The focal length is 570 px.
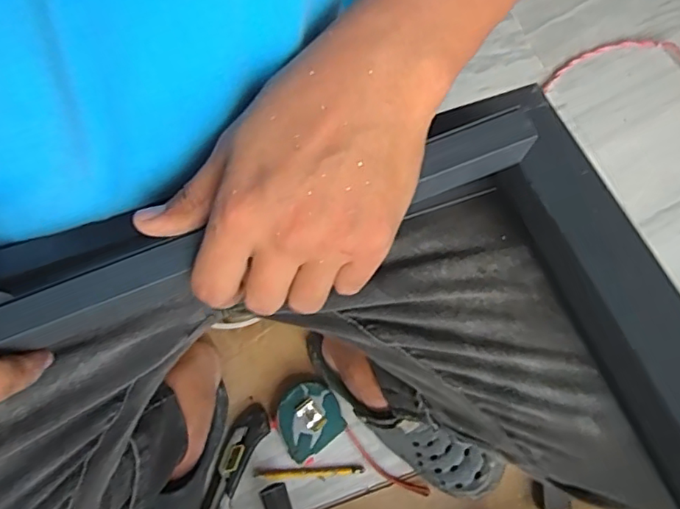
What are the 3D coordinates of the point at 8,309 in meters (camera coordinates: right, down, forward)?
(-0.159, 0.026, 0.275)

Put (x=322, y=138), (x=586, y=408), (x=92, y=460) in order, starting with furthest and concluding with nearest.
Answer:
(x=92, y=460)
(x=586, y=408)
(x=322, y=138)

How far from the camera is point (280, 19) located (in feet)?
0.777

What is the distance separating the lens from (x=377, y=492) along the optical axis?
0.692 m

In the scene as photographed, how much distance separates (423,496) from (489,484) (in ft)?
0.290

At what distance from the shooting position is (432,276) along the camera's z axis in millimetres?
348

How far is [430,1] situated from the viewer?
9.19 inches

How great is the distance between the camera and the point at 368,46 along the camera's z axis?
23.1 cm

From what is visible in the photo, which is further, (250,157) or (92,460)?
(92,460)

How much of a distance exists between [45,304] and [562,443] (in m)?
0.279

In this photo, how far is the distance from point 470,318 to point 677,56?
2.578 ft

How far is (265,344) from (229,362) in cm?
5.0

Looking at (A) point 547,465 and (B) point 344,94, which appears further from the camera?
(A) point 547,465

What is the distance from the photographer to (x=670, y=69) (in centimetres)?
88.2

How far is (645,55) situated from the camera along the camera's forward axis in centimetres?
89.0

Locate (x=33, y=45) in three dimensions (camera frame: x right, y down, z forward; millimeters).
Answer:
(-116, -79, 217)

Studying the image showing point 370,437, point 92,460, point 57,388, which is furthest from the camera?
point 370,437

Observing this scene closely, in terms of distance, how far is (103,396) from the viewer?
0.363 metres

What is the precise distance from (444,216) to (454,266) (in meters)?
0.033

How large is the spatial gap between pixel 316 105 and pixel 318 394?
50.8cm

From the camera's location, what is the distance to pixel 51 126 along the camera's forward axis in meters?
0.246

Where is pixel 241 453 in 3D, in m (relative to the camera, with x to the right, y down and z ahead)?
(-0.118, 0.237, 0.680)

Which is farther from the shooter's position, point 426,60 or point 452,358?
point 452,358
